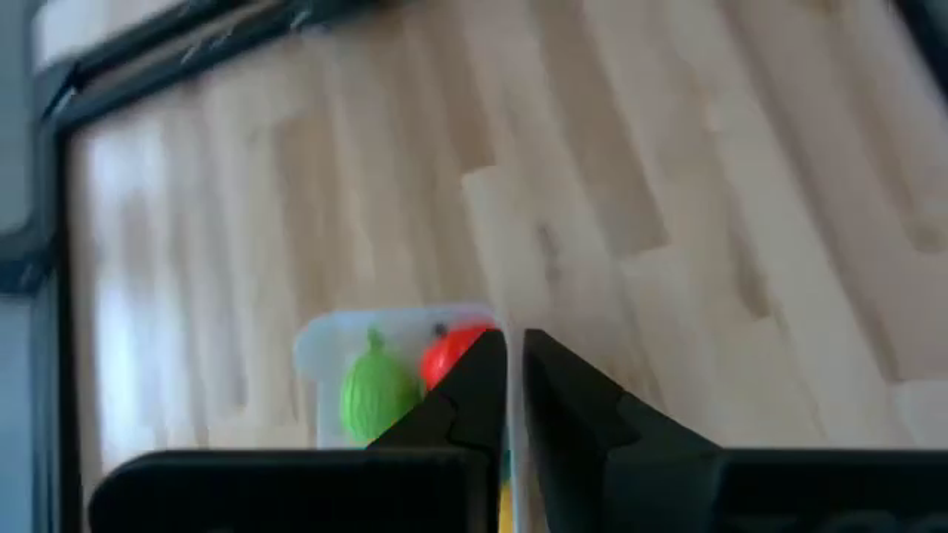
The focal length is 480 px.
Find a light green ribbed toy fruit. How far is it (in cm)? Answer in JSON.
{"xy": [379, 387], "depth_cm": 32.8}
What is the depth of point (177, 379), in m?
0.434
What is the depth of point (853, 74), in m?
0.324
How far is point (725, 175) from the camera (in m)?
0.335
